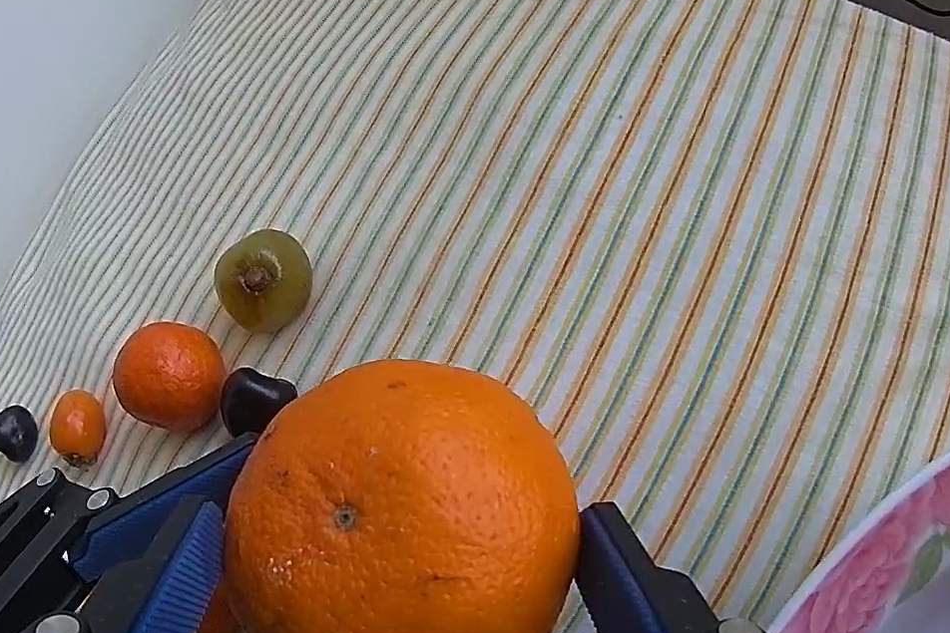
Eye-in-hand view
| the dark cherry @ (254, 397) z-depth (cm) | 18 |
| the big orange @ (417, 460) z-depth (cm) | 10 |
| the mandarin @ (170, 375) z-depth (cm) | 18 |
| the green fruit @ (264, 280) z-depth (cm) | 19 |
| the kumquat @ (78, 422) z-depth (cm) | 22 |
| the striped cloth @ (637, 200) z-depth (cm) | 16 |
